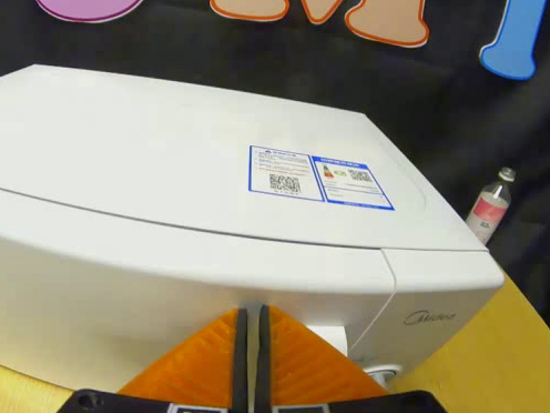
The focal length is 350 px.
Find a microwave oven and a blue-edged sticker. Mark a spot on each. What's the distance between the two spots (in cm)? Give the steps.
Microwave oven: pixel (144, 214), depth ≈ 13.8 cm
Blue-edged sticker: pixel (327, 177), depth ≈ 20.1 cm
Gap across the image ≈ 8.8 cm
Depth gap = 20.1 − 13.8 = 6.3 cm
Total distance = √(gap across the image² + depth gap²) = √(8.8² + 6.3²) = 10.8 cm
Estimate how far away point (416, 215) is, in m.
0.17
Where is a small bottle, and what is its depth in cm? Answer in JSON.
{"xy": [491, 203], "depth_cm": 45.6}
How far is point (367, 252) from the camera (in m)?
0.14
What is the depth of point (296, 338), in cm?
10.7
